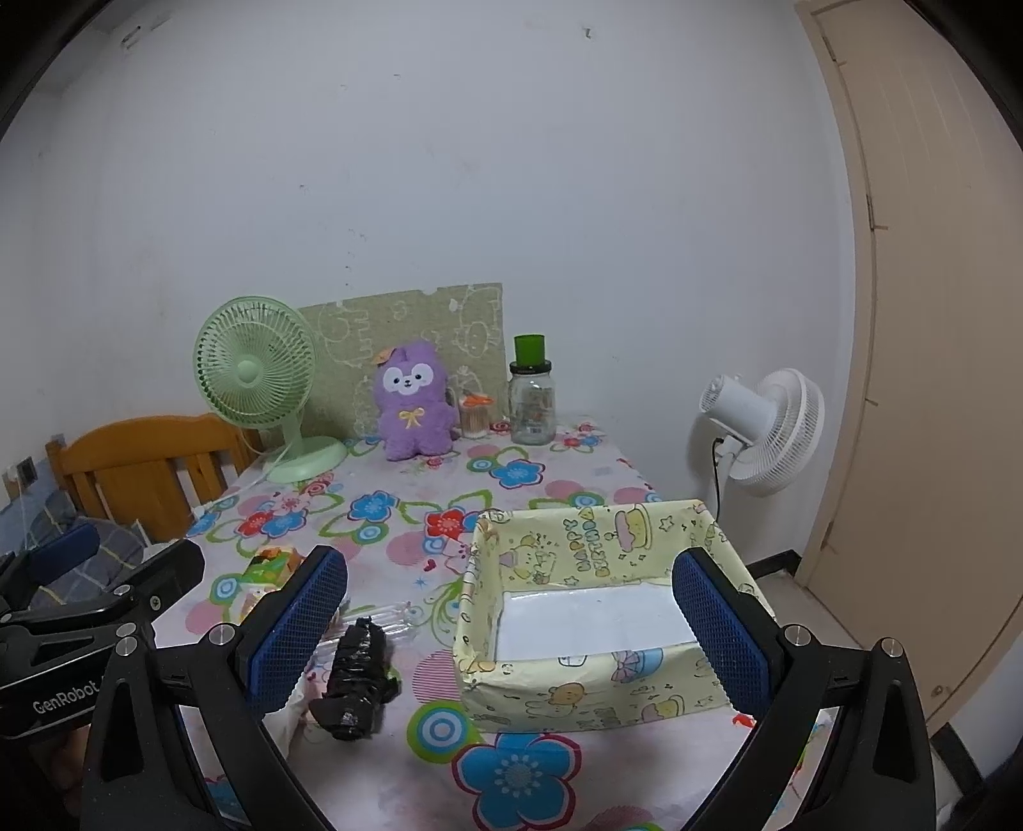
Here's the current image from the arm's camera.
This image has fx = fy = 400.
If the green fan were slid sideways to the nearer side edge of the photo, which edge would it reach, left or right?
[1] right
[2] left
2
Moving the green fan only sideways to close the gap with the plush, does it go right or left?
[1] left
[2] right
2
